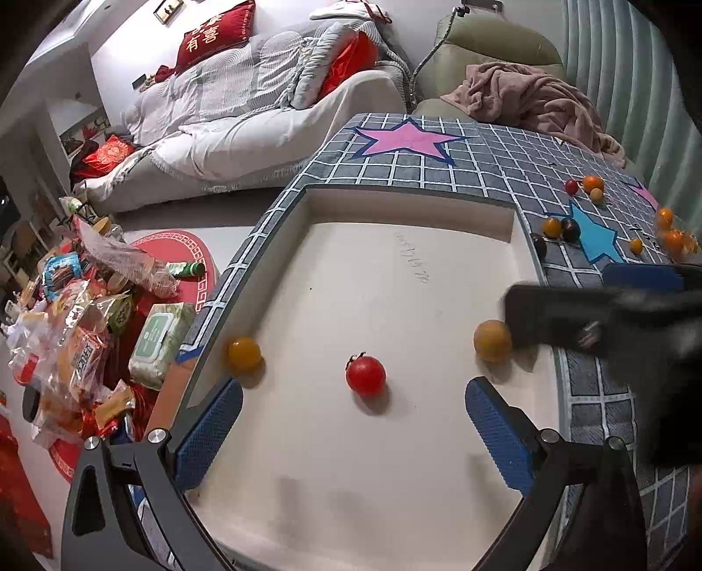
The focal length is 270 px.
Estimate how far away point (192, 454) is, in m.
0.065
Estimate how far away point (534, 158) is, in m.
0.350
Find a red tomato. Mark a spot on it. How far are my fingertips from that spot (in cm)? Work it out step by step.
Where the fingertips would meet: pixel (353, 371), depth ≈ 13.1 cm
Red tomato: pixel (364, 373), depth ≈ 14.1 cm
Ahead = object depth − fingertip depth = 14.1 − 13.1 = 1.0 cm
Right of the fingertips ≈ 0.6 cm
Down from the fingertips ≈ 0.4 cm
Straight-line distance = √(ahead² + right² + down²) = √(1.0² + 0.6² + 0.4²) = 1.2 cm
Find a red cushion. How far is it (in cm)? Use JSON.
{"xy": [342, 70], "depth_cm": 77.4}
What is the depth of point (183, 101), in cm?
125.4
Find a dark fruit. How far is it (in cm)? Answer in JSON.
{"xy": [539, 244], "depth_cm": 19.4}
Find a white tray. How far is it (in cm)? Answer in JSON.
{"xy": [320, 478], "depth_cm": 12.5}
